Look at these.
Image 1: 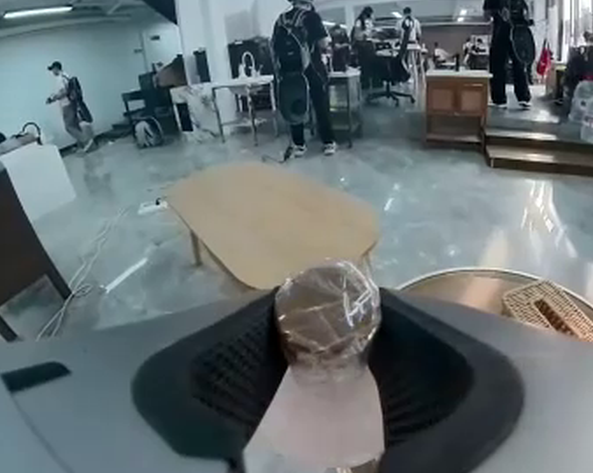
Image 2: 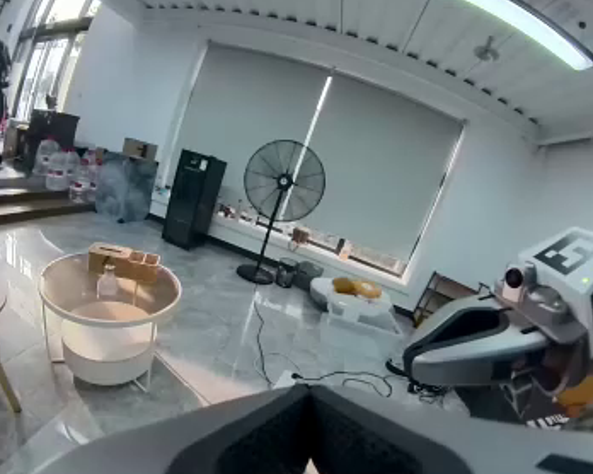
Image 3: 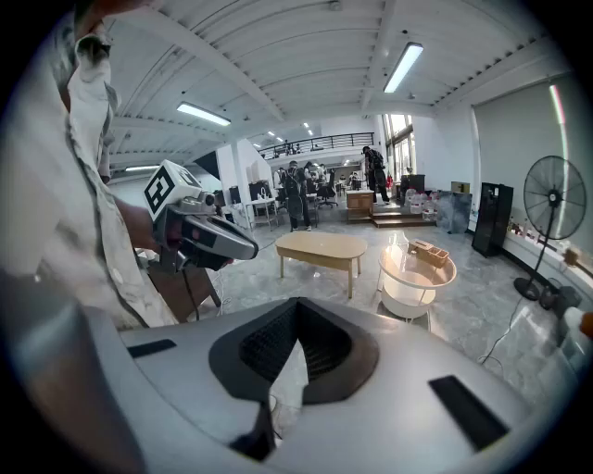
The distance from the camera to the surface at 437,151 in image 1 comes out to 2.37 metres.
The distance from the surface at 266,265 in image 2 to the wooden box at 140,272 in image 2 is 2.20 metres.
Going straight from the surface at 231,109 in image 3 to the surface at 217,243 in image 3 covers 3.78 metres.
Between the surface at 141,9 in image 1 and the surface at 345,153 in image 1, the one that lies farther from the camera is the surface at 141,9 in image 1.
